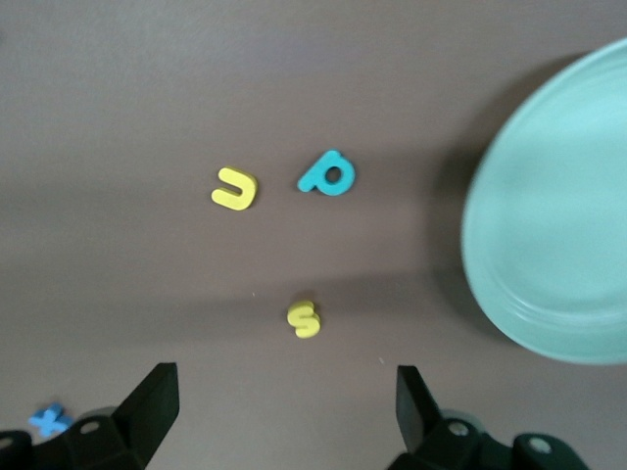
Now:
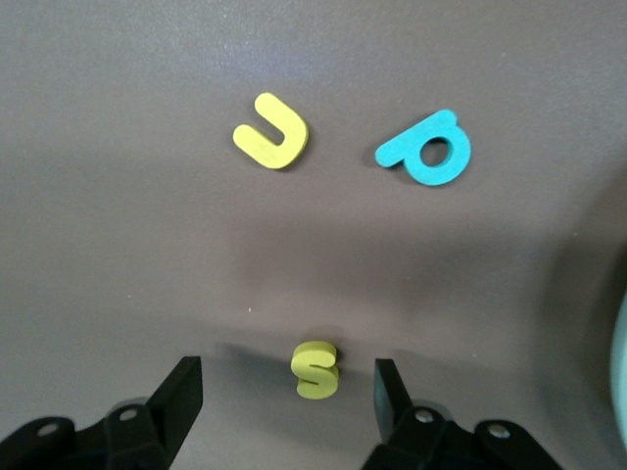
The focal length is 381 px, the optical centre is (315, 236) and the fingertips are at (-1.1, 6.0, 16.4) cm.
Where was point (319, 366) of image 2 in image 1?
[305, 316]
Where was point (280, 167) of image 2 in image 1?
[245, 208]
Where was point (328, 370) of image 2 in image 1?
[311, 317]
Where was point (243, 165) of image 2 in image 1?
[222, 211]
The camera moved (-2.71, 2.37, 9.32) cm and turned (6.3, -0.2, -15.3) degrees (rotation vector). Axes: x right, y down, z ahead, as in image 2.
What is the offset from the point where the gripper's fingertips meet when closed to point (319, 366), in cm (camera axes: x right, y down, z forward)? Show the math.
In image 1: (305, 316)
Lens distortion: small
Without the rotation = (305, 316) rotated by (-6.3, 0.2, 15.3) degrees = (279, 355)
Parallax in x = 279 - 319 = -40 px
Pixels from centre = 279 - 315 = -36 px
Depth = (focal length · move right - pixels from centre · move ahead) / parallax = (381 · (-2.71) - (-36) · 9.32) / (-40) = (-1032.51 - (-335.52)) / (-40) = -696.99 / (-40) = 17.4 cm
Right of the camera = (x - centre x) · depth / focal length = (319 - 315) · 17.4 / 381 = 0.2 cm
Down from the camera = (y - centre y) · depth / focal length = (366 - 236) · 17.4 / 381 = 5.9 cm
Offset = (right, down, depth) - fingertips = (0.2, 5.9, 17.4) - (-1.1, 6.0, 16.4) = (1.3, -0.1, 1.0) cm
Between the fingers? maybe
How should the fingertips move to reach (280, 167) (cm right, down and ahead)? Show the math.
In image 1: (245, 208)
Lens distortion: small
Without the rotation = (245, 208) rotated by (-6.3, 0.2, 15.3) degrees = (251, 232)
Parallax in y = 232 - 167 = 65 px
Pixels from centre = 232 - 236 = -4 px
Depth = (focal length · move down - pixels from centre · move ahead) / parallax = (381 · 2.37 - (-4) · 9.32) / 65 = (902.97 - (-37.28)) / 65 = 940.25 / 65 = 14.5 cm
Right of the camera = (x - centre x) · depth / focal length = (280 - 315) · 14.5 / 381 = -1.3 cm
Down from the camera = (y - centre y) · depth / focal length = (167 - 236) · 14.5 / 381 = -2.6 cm
Offset = (right, down, depth) - fingertips = (-1.3, -2.6, 14.5) - (-1.1, 6.0, 16.4) = (-0.2, -8.6, -1.9) cm
Between the fingers? no
